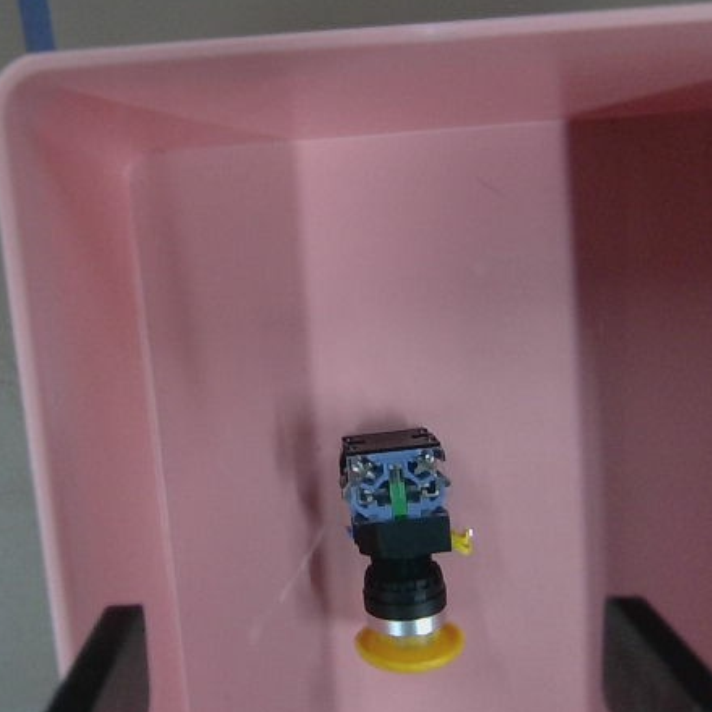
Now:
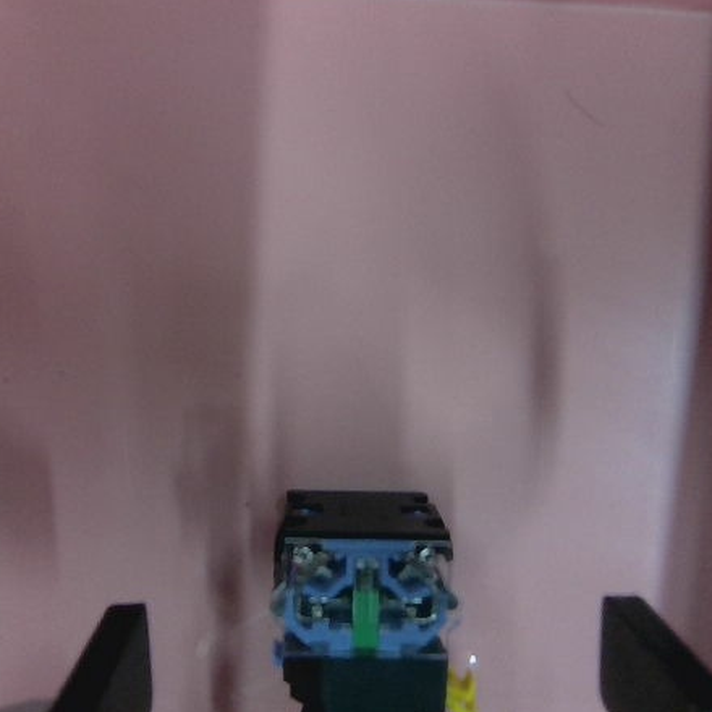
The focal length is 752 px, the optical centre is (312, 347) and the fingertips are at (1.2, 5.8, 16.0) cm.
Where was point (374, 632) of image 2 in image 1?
[404, 505]
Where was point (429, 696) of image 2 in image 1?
[440, 539]
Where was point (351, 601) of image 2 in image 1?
[389, 489]
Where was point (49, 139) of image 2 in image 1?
[176, 246]
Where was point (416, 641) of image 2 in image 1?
[429, 507]
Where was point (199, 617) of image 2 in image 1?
[297, 527]
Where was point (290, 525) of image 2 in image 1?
[347, 450]
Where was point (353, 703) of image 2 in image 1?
[397, 548]
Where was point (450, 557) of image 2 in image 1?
[444, 458]
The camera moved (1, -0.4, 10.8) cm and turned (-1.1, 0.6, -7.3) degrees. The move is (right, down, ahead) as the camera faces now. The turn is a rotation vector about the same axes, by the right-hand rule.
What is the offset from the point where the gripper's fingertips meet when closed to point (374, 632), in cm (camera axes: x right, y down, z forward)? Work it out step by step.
Same point in image 1: (404, 505)
Lens distortion: small
With the camera's turn undone = (404, 505) rotated by (1.1, -0.6, 7.3) degrees = (376, 500)
Disparity in y = 500 - 632 = -132 px
Pixels from centre = 500 - 347 = 153 px
Depth = (focal length * move down - pixels from centre * move ahead) / disparity = (752 * (-0.4) - 153 * 10.8) / (-132) = (-300.8 - 1652.4) / (-132) = -1953.2 / (-132) = 14.8 cm
Right of the camera = (x - centre x) * depth / focal length = (374 - 312) * 14.8 / 752 = 1.2 cm
Down from the camera = (y - centre y) * depth / focal length = (632 - 347) * 14.8 / 752 = 5.6 cm
From the fingertips = (right, down, depth) - fingertips = (1.2, 5.6, 14.8) - (1.2, 5.8, 16.0) = (0.0, -0.2, -1.2) cm
Is that point where the fingertips would close? yes
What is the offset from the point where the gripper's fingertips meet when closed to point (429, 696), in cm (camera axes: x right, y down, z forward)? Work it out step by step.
Same point in image 1: (440, 539)
Lens distortion: small
With the camera's turn undone = (440, 539) rotated by (1.1, -0.6, 7.3) degrees = (407, 538)
Disparity in y = 538 - 696 = -158 px
Pixels from centre = 538 - 347 = 191 px
Depth = (focal length * move down - pixels from centre * move ahead) / disparity = (752 * (-0.4) - 191 * 10.8) / (-158) = (-300.8 - 2062.8) / (-158) = -2363.6 / (-158) = 15.0 cm
Right of the camera = (x - centre x) * depth / focal length = (429 - 312) * 15.0 / 752 = 2.3 cm
Down from the camera = (y - centre y) * depth / focal length = (696 - 347) * 15.0 / 752 = 7.0 cm
From the fingertips = (right, down, depth) - fingertips = (2.3, 7.0, 15.0) - (1.2, 5.8, 16.0) = (1.1, 1.2, -1.0) cm
Is that point where the fingertips would close? maybe
